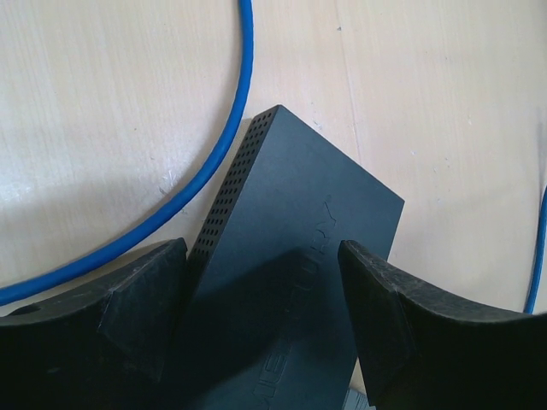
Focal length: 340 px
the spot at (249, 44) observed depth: 17 cm.
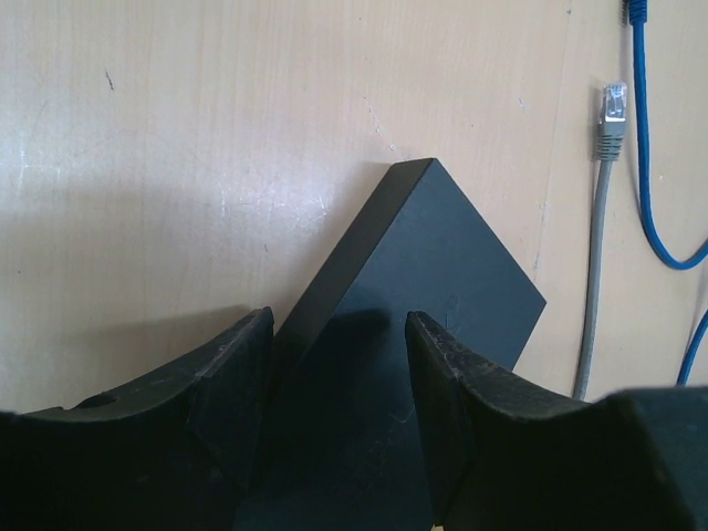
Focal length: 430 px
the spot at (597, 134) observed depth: 25 cm.
